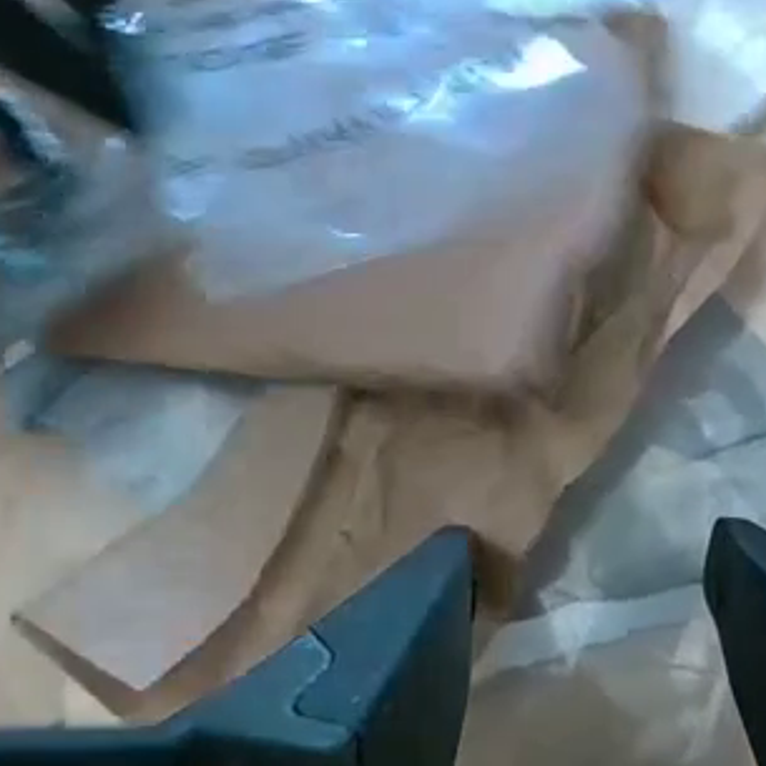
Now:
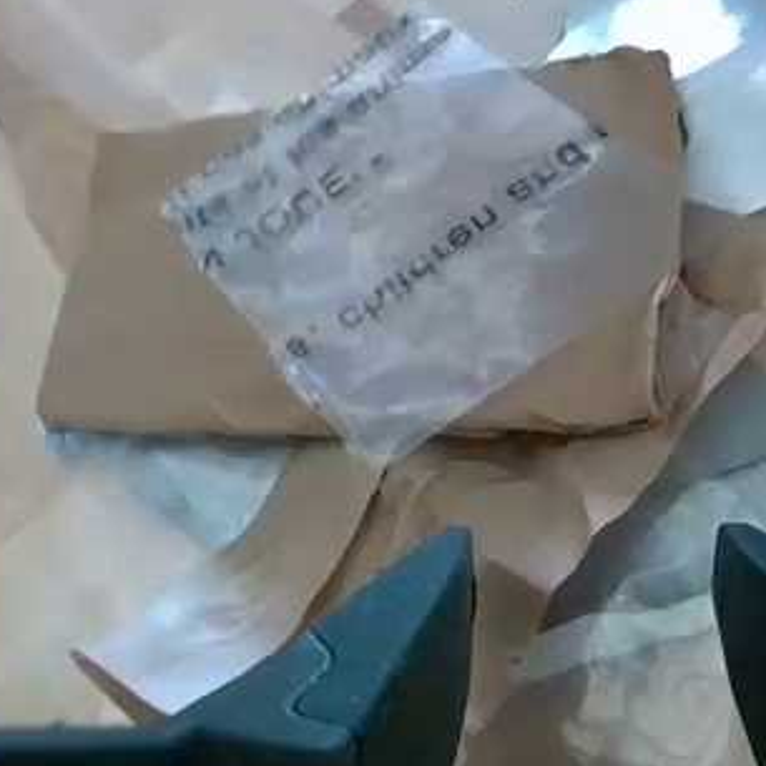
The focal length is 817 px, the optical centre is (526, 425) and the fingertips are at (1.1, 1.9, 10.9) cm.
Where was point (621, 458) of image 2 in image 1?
[586, 407]
